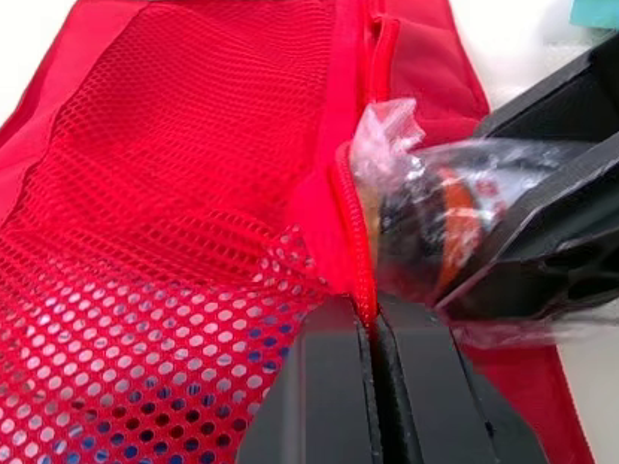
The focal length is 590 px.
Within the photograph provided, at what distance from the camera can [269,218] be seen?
0.159m

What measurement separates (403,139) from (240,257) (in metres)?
0.046

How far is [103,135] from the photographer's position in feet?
0.637

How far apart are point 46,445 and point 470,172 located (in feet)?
0.335

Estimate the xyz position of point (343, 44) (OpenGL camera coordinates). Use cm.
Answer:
(1.3, 7.0, -22.1)

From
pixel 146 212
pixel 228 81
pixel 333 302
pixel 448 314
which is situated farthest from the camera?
pixel 228 81

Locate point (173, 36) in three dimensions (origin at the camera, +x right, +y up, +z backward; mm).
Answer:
(-54, 77, -235)

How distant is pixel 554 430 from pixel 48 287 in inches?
4.85

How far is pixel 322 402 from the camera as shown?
65mm

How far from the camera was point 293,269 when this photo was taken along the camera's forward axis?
0.132 meters

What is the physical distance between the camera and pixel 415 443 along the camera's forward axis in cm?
6.0

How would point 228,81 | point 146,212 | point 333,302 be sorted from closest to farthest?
point 333,302 < point 146,212 < point 228,81

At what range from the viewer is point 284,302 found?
0.126 m

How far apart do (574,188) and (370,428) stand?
0.063 metres

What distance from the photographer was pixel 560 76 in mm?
153

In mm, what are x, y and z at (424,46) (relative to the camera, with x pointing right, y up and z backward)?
(41, 67, -214)

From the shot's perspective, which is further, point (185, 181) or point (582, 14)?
point (582, 14)

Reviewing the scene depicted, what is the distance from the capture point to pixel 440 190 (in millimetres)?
122

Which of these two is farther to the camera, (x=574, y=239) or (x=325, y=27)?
(x=325, y=27)

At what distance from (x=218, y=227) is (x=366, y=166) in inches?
1.79

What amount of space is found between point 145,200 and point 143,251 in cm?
2.2

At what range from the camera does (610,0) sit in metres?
0.214

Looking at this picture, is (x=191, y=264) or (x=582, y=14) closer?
(x=191, y=264)
